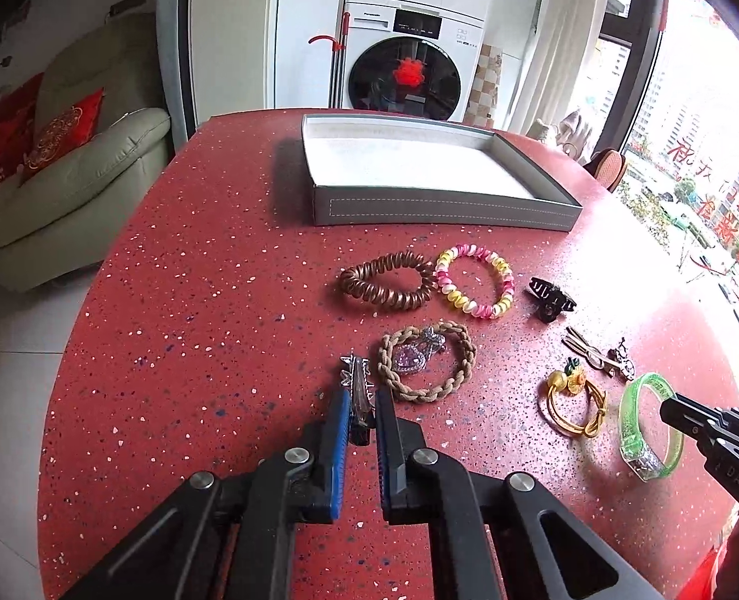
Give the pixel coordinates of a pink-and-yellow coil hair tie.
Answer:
(475, 279)

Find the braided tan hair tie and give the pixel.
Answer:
[427, 362]

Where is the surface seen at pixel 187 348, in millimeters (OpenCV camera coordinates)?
(-114, 29, 169)

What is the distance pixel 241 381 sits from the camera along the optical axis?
15.6 centimetres

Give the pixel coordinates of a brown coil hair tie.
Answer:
(385, 284)

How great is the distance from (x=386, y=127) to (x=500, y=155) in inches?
6.66

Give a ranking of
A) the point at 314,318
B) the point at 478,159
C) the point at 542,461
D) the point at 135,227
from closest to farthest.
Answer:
the point at 542,461 → the point at 314,318 → the point at 135,227 → the point at 478,159

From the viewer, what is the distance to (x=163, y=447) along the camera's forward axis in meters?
0.126

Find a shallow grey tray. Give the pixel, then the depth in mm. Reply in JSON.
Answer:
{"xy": [440, 209], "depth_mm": 242}

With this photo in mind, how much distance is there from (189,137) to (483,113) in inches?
51.95

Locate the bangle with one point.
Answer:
(651, 425)

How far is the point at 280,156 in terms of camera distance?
35.4 centimetres

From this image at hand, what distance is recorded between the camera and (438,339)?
17.4 cm

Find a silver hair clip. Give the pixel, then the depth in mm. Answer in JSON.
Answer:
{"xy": [359, 385], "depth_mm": 136}

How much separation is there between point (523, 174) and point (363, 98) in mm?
1059

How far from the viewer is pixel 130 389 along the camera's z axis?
0.147m

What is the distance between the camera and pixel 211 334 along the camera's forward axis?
177 millimetres

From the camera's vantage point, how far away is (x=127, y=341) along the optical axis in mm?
171

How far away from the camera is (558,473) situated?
121mm

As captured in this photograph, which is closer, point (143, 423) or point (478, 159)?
point (143, 423)

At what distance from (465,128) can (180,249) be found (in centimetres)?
40.2

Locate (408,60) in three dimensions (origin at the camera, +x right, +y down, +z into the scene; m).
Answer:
(0.166, -1.007, 1.004)

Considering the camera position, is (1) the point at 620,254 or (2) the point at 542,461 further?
(1) the point at 620,254
